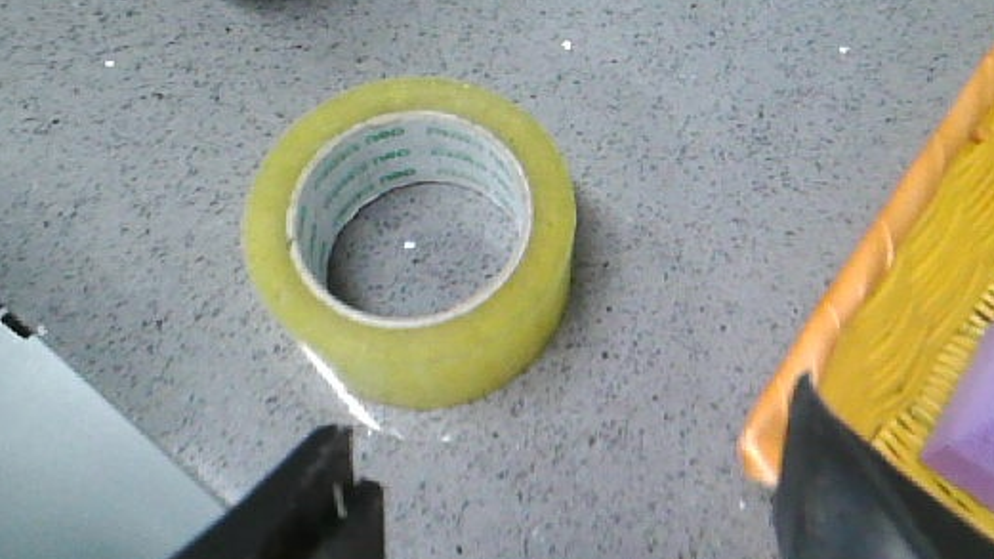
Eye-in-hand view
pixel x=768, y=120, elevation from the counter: 0.0 centimeters
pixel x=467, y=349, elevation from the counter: 4.7 centimeters
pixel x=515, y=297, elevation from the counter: 4.7 centimeters
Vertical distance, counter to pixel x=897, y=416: 1.9 centimeters
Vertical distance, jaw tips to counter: 21.2 centimeters
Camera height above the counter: 33.0 centimeters
